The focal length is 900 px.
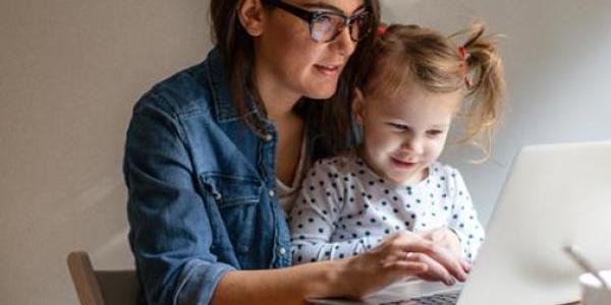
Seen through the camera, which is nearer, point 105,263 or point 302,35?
point 302,35

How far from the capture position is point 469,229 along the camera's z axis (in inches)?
58.6

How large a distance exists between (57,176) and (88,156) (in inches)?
2.8

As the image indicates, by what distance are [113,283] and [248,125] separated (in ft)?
1.04

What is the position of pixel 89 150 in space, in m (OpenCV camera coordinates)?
(-0.41, 0.00, 1.72)

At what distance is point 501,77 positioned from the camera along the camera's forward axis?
4.98 feet

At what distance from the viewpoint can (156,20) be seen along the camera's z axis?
1.66 meters

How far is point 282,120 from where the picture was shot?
1494 mm

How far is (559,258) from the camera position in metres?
1.03

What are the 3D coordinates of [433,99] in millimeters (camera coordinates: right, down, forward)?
(196, -82, 1376)

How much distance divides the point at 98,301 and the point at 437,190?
22.7 inches

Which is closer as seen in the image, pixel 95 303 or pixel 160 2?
pixel 95 303

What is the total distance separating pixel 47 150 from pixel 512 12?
929 millimetres

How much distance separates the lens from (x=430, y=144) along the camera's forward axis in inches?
55.1

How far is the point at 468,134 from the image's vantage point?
1.59 metres

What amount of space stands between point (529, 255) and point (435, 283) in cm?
15

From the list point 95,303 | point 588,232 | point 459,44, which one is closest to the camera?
point 588,232

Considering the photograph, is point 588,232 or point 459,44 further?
point 459,44

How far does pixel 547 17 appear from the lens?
175 centimetres

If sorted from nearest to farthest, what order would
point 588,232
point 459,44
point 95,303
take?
point 588,232, point 95,303, point 459,44

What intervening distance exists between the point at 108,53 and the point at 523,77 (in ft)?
2.62

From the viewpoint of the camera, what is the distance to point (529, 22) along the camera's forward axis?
1.74 metres

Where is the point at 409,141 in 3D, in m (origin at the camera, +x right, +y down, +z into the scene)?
(0.16, -0.02, 1.39)
